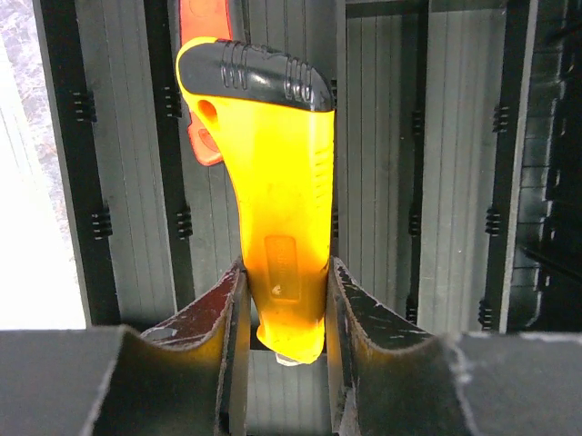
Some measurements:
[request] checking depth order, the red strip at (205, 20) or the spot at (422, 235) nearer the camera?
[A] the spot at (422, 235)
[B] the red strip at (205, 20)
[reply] [B] the red strip at (205, 20)
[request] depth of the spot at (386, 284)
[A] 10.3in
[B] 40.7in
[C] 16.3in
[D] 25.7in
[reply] [A] 10.3in
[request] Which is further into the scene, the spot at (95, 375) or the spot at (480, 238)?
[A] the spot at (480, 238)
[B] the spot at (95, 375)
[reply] [A] the spot at (480, 238)
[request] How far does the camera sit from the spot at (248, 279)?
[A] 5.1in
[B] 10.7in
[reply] [A] 5.1in
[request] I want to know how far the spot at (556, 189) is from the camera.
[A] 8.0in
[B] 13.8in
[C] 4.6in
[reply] [B] 13.8in
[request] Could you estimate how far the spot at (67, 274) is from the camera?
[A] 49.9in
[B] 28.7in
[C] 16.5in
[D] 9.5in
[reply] [C] 16.5in
